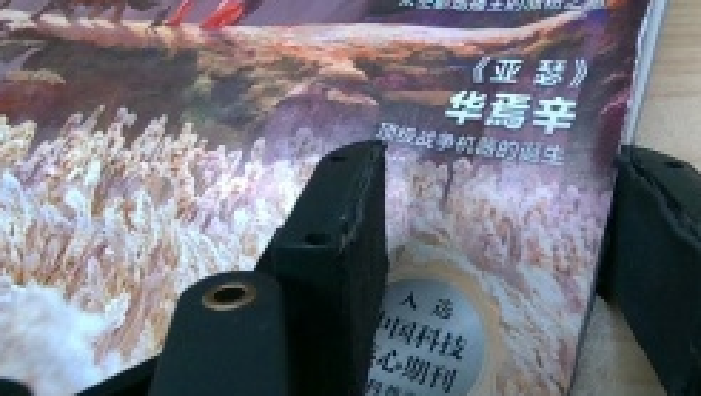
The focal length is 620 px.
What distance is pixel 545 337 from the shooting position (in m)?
0.084

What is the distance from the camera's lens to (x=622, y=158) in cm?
8.7

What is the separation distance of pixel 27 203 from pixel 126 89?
3.0 cm

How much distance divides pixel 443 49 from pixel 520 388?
6.0cm

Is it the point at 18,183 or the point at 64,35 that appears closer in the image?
the point at 18,183

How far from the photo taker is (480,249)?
0.092 metres

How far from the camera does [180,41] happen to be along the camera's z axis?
14.1cm

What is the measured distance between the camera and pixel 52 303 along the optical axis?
0.363 ft

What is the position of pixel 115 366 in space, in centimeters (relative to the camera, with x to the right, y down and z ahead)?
(-3.5, 2.6, 10.2)

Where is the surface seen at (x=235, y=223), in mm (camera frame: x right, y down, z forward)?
(-18, 4, 107)

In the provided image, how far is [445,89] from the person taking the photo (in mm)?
104

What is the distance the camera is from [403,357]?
88mm

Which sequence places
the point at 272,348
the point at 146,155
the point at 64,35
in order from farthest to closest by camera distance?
the point at 64,35, the point at 146,155, the point at 272,348

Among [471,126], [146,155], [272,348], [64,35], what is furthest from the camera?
[64,35]

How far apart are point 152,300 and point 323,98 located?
0.045 meters

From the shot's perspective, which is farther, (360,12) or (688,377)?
(360,12)

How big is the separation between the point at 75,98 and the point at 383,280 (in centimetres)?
8.6

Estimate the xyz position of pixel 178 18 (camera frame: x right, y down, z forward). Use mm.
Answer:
(-38, -41, 147)

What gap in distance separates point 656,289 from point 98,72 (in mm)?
122

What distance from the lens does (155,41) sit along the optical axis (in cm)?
14.5

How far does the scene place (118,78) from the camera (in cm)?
14.1

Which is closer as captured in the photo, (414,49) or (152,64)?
(414,49)

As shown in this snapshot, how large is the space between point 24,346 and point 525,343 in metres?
0.080
